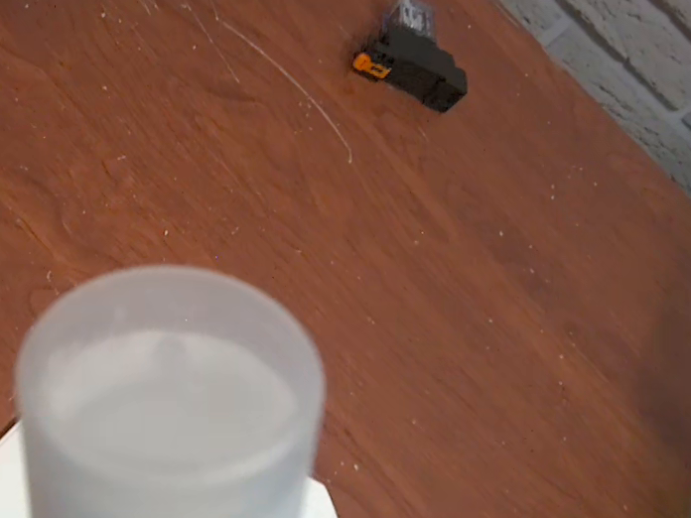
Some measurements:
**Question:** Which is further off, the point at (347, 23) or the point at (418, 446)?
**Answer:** the point at (347, 23)

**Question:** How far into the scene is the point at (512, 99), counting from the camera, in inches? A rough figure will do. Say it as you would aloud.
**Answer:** twenty-one inches

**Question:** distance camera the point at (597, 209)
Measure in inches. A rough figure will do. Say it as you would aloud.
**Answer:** twenty-one inches

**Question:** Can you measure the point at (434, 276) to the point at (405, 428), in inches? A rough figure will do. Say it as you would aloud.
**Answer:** four inches

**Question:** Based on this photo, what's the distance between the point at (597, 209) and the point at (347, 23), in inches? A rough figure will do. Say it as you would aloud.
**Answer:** nine inches

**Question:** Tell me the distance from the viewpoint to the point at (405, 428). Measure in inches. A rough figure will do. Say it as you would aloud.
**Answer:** fourteen inches

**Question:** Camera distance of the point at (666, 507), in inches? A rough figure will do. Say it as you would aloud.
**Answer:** eighteen inches

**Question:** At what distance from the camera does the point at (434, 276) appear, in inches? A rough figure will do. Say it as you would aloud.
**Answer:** seventeen inches

